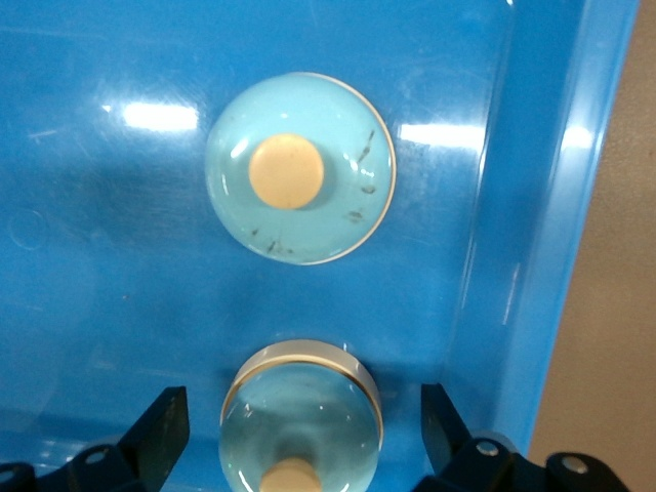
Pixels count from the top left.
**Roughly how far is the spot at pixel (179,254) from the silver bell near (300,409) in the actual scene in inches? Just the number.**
3.0

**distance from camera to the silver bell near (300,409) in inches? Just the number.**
5.2

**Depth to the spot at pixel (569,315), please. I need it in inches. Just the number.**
6.1

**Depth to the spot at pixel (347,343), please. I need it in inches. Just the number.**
6.3

